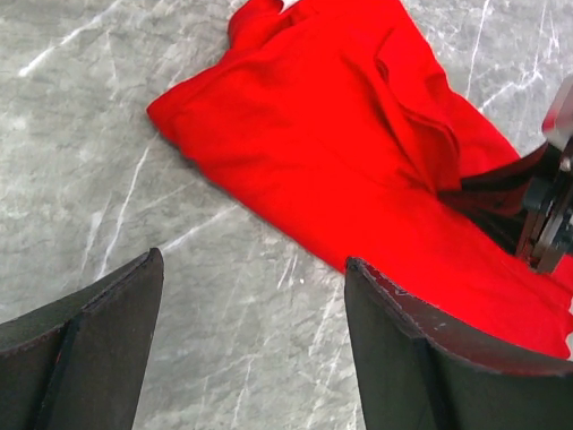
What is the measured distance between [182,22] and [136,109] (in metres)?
0.068

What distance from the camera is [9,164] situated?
0.753 feet

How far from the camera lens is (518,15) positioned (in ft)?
1.712

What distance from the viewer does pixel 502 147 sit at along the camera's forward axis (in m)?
0.478

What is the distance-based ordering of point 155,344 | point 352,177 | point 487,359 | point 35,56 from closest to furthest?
1. point 487,359
2. point 35,56
3. point 155,344
4. point 352,177

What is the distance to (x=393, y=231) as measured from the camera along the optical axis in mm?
381

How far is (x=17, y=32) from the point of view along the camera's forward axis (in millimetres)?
231

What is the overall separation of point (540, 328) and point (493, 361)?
577 mm

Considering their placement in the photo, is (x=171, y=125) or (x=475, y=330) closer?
(x=475, y=330)

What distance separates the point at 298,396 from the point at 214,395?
0.074 metres

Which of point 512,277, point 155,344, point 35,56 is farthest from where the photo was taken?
point 512,277

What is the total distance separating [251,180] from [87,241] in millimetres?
110

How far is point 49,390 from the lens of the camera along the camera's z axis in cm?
7.5

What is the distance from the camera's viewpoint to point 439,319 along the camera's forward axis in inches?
3.65

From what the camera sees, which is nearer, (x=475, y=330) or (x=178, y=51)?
(x=475, y=330)

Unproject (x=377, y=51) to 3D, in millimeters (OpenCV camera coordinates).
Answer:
(76, -138, 373)

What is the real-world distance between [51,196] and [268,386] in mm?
201

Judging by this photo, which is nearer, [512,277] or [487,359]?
[487,359]

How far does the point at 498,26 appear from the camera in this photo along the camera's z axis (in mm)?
498

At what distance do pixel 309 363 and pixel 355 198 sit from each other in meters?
0.135

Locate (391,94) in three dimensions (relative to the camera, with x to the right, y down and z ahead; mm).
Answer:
(86, -99, 365)

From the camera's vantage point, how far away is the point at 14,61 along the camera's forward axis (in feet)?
0.755

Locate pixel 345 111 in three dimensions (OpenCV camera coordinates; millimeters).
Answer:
(46, -81, 350)
